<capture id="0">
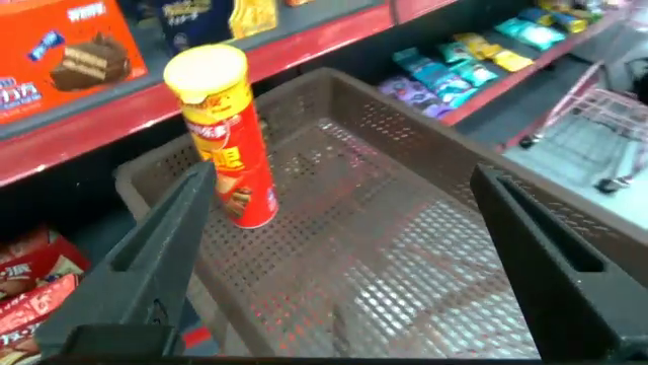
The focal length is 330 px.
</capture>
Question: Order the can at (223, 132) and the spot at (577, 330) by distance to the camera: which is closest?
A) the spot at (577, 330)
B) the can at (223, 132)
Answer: A) the spot at (577, 330)

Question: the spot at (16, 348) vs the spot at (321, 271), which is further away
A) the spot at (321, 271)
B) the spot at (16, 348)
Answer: B) the spot at (16, 348)

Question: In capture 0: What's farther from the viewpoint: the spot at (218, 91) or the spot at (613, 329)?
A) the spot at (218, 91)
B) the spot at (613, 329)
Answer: A) the spot at (218, 91)

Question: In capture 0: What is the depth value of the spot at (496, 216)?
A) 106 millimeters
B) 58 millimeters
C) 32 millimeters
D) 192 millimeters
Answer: A) 106 millimeters

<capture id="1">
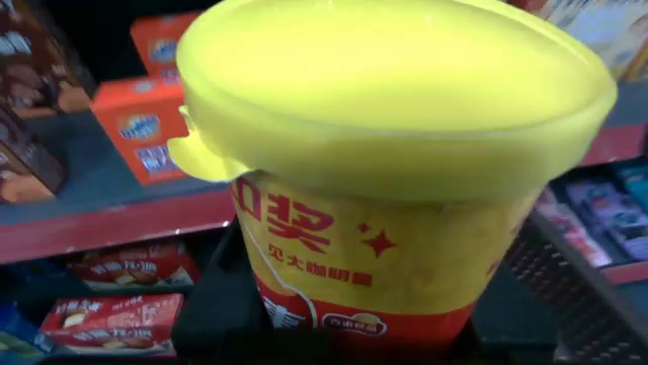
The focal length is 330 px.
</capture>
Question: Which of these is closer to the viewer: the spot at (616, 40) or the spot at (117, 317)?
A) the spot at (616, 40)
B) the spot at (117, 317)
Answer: A) the spot at (616, 40)

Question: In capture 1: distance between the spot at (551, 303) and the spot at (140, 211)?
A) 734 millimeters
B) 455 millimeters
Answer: B) 455 millimeters

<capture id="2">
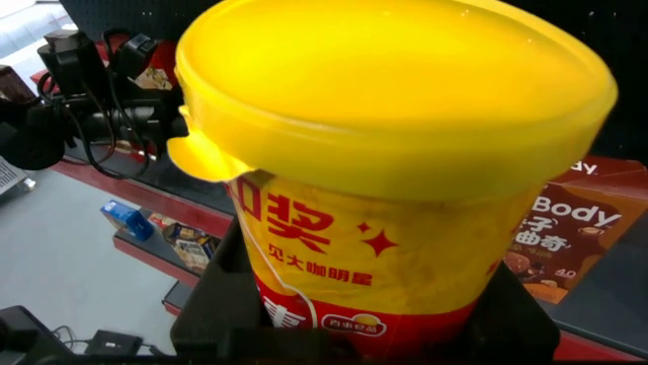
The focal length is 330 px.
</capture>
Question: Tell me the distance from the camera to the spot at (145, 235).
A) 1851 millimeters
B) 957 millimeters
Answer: B) 957 millimeters

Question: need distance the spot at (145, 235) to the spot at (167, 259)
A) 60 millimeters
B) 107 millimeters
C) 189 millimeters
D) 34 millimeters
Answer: B) 107 millimeters

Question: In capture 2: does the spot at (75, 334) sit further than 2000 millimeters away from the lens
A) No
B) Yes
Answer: A) No

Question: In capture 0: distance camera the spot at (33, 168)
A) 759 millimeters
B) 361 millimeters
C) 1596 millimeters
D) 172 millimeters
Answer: B) 361 millimeters

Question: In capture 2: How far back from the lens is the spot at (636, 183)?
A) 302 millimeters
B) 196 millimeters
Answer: B) 196 millimeters

